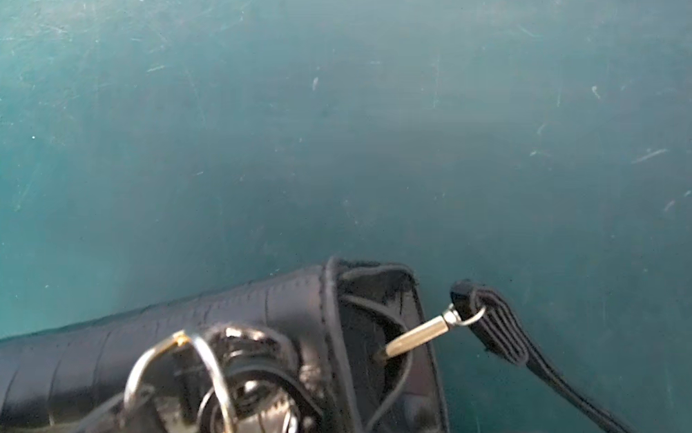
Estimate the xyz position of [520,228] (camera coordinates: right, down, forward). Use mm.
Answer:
(84, 6, 242)

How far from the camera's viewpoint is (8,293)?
295 mm

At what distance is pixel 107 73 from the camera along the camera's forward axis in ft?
1.11

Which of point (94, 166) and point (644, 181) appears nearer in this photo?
point (644, 181)

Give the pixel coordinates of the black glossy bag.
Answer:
[92,353]

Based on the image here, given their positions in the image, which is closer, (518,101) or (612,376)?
(612,376)

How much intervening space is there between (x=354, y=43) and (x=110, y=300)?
0.22 metres

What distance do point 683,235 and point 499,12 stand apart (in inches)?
5.66

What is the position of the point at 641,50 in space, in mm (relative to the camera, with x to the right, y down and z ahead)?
(148, -78, 258)

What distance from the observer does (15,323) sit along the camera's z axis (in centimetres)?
28.5

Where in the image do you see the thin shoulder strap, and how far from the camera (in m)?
(579, 396), 0.207 m

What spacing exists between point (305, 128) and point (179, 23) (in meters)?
0.14

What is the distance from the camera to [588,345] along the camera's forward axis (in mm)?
220

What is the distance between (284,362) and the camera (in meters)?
0.12

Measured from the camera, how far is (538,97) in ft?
0.86

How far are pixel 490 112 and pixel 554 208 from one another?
2.33 inches

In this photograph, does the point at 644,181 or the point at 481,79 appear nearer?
the point at 644,181

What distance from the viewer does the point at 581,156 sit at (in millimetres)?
247

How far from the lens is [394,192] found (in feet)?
0.85
